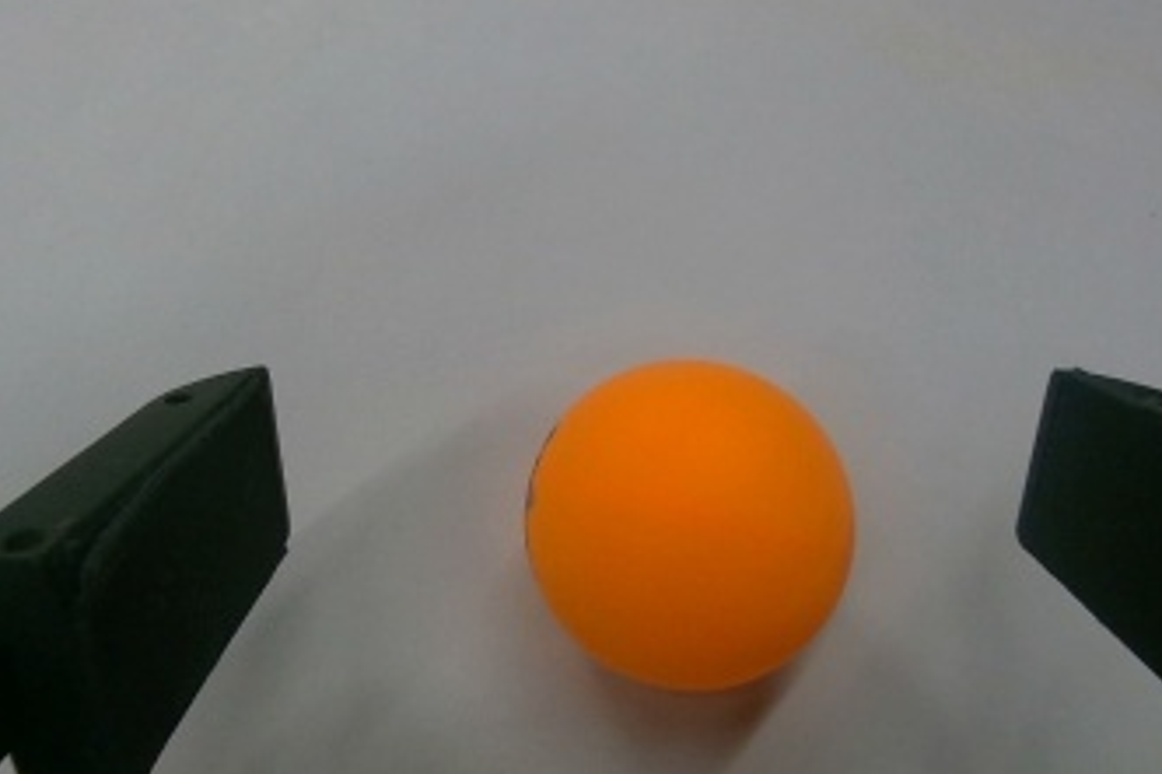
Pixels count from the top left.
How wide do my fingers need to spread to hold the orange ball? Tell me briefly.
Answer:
A gripper closing on the orange ball needs an opening of about 3.7 centimeters.
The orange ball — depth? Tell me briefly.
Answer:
The orange ball has a depth from the camera of 8.0 centimeters.
